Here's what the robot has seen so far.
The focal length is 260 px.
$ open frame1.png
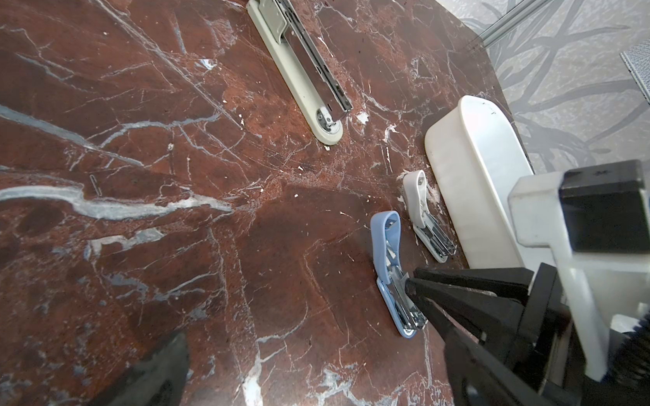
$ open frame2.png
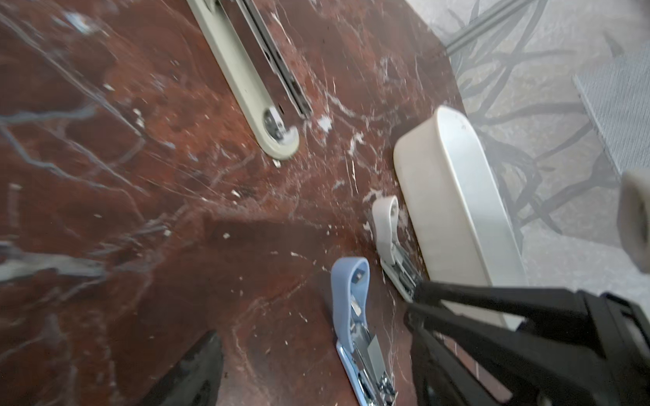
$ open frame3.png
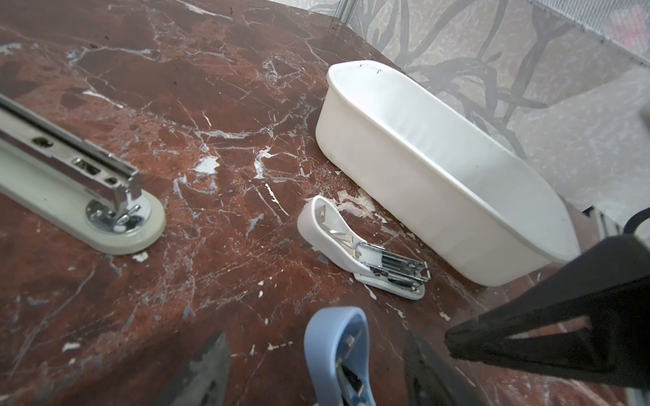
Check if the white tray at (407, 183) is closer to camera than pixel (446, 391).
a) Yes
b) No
b

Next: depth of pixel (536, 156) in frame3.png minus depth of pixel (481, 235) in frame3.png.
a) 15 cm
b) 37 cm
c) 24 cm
b

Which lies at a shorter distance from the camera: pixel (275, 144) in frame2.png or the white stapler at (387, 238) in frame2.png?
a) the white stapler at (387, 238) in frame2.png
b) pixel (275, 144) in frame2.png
b

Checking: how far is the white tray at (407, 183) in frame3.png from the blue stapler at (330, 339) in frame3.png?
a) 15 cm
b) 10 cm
a

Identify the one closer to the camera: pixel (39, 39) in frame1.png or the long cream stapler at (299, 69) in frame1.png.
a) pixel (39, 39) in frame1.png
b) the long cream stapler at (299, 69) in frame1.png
a

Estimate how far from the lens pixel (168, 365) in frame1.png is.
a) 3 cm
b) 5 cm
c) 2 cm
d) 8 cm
d

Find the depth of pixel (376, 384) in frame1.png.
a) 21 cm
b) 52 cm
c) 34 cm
a

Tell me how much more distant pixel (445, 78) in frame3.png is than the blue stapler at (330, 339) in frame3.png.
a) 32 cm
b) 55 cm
b

